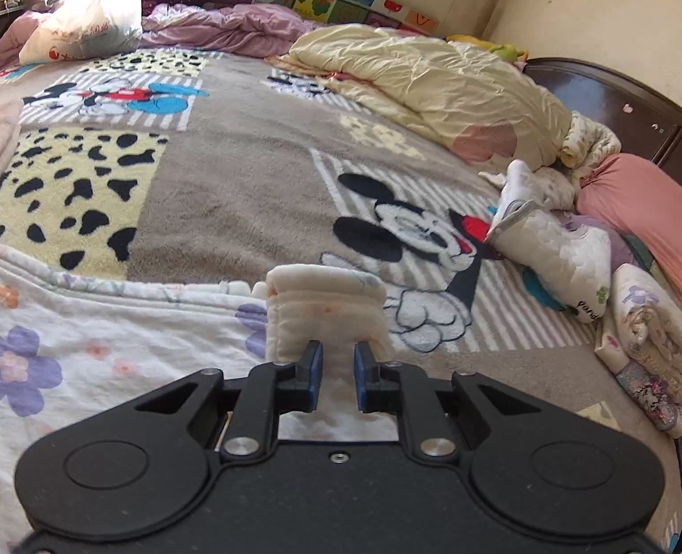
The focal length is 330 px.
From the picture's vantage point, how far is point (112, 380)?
0.12m

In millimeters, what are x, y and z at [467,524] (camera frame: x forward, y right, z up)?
(40, 21, -40)

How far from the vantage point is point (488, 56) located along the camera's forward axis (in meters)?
0.70

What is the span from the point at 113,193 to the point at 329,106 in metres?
0.49

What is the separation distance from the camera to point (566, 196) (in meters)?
0.66

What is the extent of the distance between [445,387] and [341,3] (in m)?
1.58

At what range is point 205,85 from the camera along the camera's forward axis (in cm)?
49.5

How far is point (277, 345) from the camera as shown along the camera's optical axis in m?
0.15

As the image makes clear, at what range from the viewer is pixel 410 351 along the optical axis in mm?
220

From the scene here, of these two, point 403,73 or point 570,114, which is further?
point 570,114

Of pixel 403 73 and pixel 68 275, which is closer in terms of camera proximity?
pixel 68 275

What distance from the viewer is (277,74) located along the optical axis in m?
0.70

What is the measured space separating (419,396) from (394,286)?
188 mm

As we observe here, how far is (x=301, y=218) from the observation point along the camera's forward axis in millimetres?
285

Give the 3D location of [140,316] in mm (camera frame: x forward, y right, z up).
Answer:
(152, -106, -21)

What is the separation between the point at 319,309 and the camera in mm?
154

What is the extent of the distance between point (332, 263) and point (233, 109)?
13.01 inches

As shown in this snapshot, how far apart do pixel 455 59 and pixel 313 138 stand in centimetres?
54.6

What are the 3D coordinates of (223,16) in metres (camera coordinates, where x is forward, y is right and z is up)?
(0.770, -0.378, 0.841)

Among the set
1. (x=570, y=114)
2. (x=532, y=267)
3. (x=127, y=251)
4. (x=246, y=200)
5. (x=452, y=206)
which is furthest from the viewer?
(x=570, y=114)

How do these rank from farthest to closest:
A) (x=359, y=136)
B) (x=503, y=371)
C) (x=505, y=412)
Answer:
1. (x=359, y=136)
2. (x=503, y=371)
3. (x=505, y=412)

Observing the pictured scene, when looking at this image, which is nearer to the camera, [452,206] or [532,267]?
[532,267]

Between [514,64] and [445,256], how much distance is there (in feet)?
4.19
